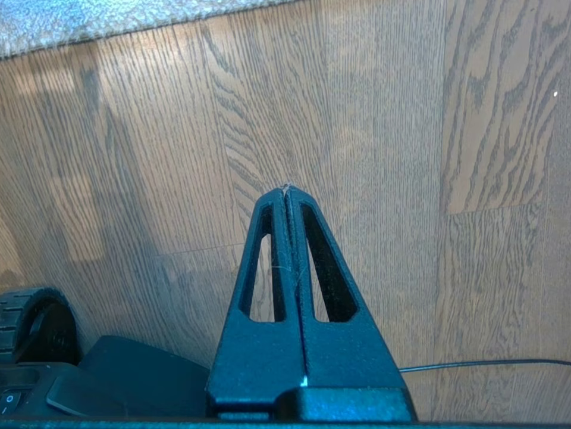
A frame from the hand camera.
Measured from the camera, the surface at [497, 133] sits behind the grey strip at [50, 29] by 8.1 cm.
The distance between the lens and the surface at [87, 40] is 39.3 cm.
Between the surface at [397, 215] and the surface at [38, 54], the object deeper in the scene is the surface at [397, 215].
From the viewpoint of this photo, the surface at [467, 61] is 42.7 cm away.
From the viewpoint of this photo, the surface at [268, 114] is 43.8 cm away.
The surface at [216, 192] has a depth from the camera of 47.3 cm.
